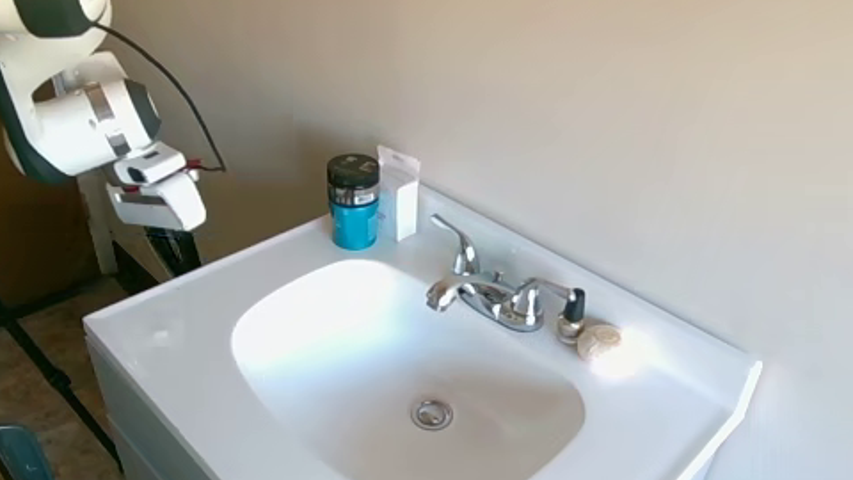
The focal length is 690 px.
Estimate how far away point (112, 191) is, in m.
1.051
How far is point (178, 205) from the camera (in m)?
0.950
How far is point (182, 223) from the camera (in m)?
0.961
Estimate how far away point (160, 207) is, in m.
0.979
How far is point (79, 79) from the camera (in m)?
0.893
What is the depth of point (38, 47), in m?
0.657
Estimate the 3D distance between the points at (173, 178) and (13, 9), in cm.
47.8
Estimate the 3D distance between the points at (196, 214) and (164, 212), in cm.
5.0
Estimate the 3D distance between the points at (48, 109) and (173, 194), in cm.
18.3
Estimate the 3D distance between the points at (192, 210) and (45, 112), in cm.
22.0
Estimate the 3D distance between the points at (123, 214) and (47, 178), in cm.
22.9
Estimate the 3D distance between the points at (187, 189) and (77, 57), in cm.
28.7
